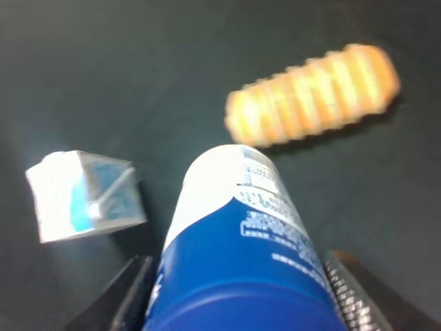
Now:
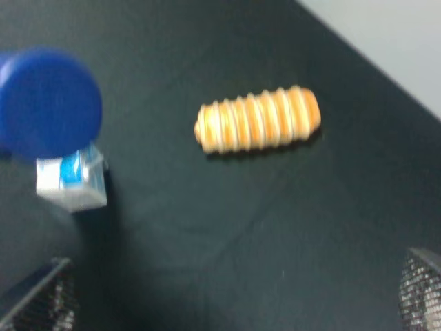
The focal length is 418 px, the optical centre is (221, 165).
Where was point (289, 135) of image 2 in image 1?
[355, 112]
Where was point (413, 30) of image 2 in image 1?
out of view
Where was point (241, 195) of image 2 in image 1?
[298, 196]
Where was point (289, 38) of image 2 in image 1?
out of view
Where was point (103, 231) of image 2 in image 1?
[145, 252]
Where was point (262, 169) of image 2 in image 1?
[322, 159]
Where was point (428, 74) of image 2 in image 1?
out of view
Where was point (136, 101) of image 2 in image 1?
[160, 94]
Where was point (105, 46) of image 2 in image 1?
[118, 33]
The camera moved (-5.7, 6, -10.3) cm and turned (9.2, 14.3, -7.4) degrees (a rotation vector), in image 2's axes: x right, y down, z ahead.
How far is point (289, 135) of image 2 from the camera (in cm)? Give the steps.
Same point in image 1: (355, 112)
Lens distortion: small
With the camera's turn undone = (355, 112) rotated by (-9.2, -14.3, 7.4) degrees = (247, 191)
Shift in y = 191 − 135 = 56 px
Pixels from centre = 191 − 165 = 26 px
Depth = (focal length × move down − pixels from centre × move ahead) / shift = (418 × 6 − 26 × (-10.3)) / 56 = (2508 − (-267.8)) / 56 = 2775.8 / 56 = 49.6 cm
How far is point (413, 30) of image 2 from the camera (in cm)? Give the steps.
Same point in image 1: out of view, so can't triangulate
Depth ≈ 47.5 cm
